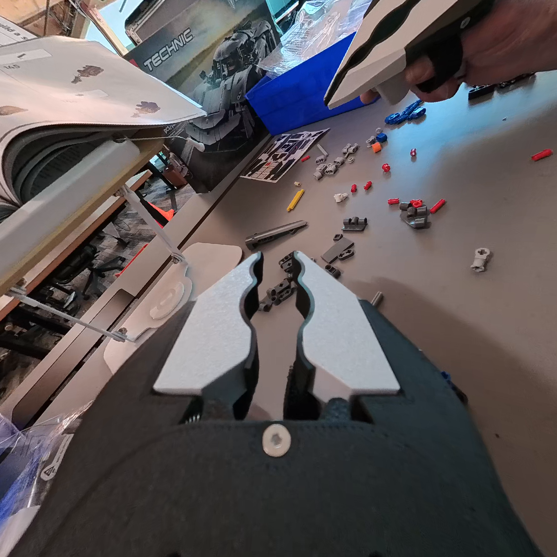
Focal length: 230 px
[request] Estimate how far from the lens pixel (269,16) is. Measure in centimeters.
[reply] Its depth is about 53.1 centimeters.
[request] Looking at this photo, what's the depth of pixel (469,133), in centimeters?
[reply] Maybe 24.9 centimeters.
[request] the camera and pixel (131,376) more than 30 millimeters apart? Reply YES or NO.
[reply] YES.
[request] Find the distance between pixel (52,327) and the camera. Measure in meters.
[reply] Its depth is about 1.543 meters.
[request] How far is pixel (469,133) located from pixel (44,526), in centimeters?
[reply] Straight line: 37.7 centimeters.
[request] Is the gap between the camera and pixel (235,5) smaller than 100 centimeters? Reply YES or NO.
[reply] YES.
